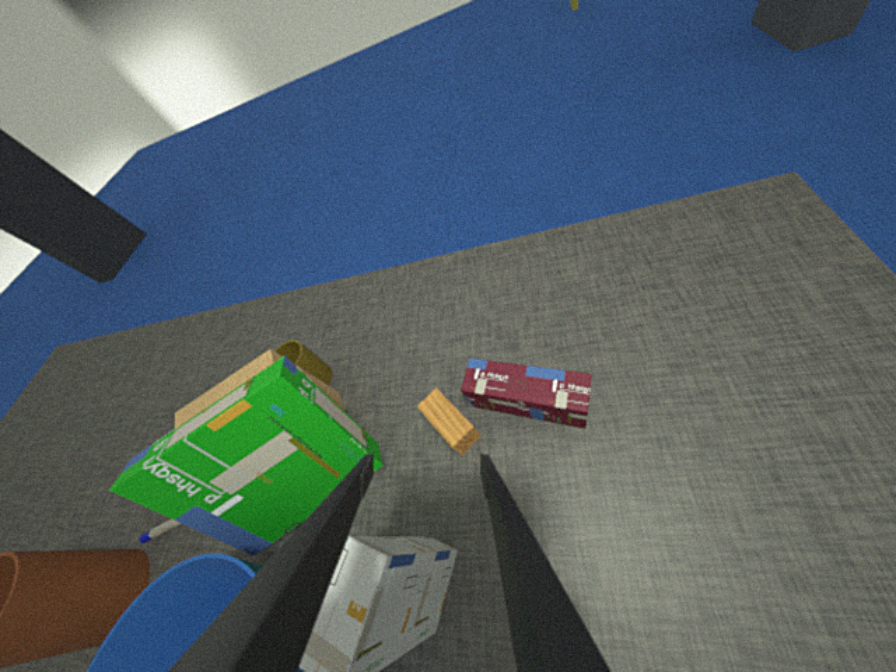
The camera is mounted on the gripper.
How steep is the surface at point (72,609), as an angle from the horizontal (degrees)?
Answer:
90 deg.
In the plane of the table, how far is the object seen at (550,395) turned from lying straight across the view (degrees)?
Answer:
17 deg.
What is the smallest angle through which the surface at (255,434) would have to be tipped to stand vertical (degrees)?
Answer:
22 deg.
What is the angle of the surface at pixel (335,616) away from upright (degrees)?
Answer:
90 deg.
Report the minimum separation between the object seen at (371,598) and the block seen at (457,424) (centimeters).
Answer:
7.4 cm.
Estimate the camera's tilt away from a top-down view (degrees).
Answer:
36 deg.
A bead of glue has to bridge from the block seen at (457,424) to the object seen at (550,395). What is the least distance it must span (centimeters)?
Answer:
1.4 cm.
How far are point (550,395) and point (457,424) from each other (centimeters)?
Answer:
8.8 cm.
